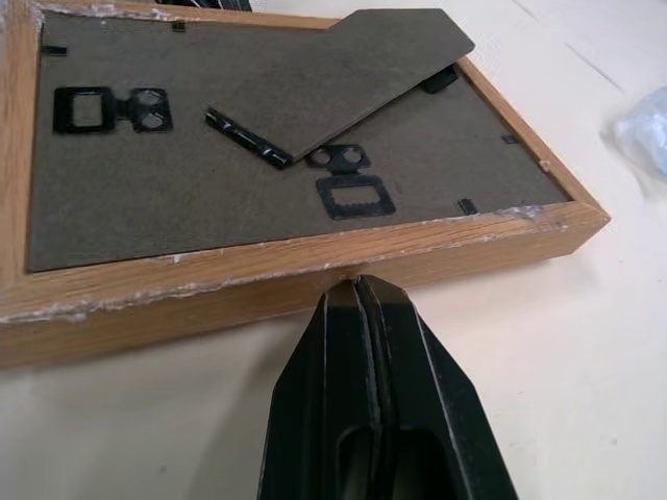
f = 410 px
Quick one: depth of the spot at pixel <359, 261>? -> 9.2 cm from the camera.
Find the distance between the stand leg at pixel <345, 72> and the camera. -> Roughly 14.5 cm from the viewpoint.
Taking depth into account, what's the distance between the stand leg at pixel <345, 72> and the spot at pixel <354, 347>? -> That's roughly 11.0 cm.
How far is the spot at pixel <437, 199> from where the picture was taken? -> The depth is 12.0 cm.
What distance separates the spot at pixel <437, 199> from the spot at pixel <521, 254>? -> Best guess: 3.6 cm.
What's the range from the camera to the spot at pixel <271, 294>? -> The spot at pixel <271, 294> sits about 8.9 cm away.
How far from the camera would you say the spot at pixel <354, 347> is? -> Maybe 6.8 cm.
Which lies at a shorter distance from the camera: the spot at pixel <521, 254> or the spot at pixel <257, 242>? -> The spot at pixel <257, 242> is closer to the camera.
